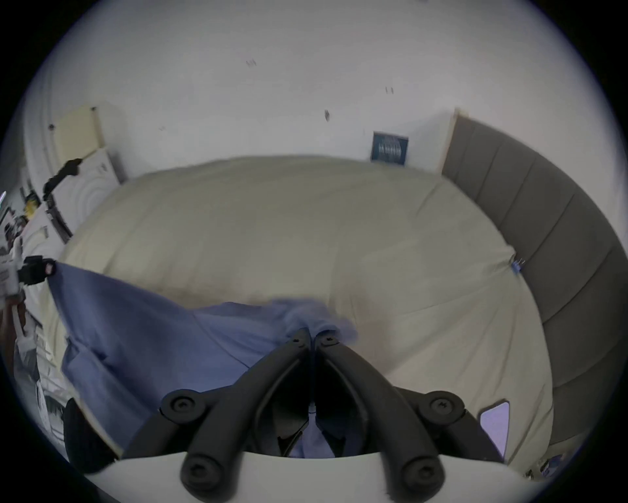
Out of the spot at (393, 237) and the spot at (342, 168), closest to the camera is the spot at (393, 237).
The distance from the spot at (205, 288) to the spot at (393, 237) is 38.4 cm.
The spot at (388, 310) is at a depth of 26.5 cm.
